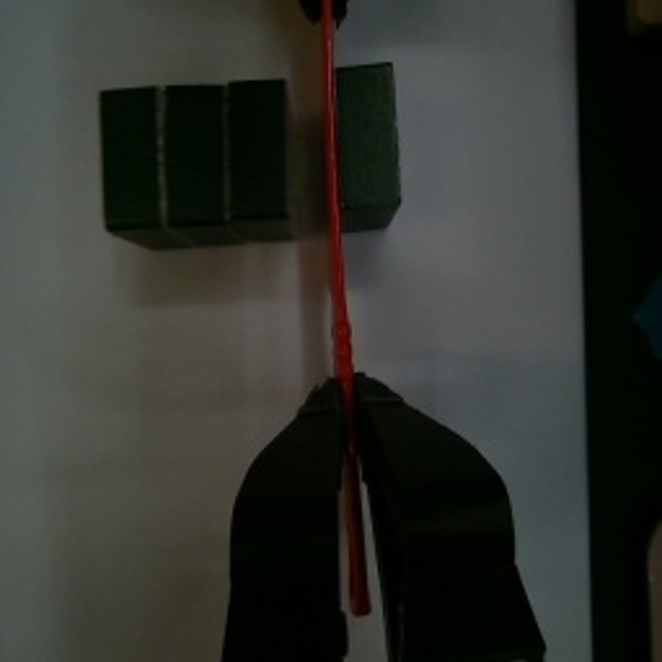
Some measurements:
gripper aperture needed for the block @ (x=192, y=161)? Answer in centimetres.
Around 1.5 centimetres, I'd say.

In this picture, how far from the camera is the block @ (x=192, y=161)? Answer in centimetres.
The camera is 10.8 centimetres from the block @ (x=192, y=161).

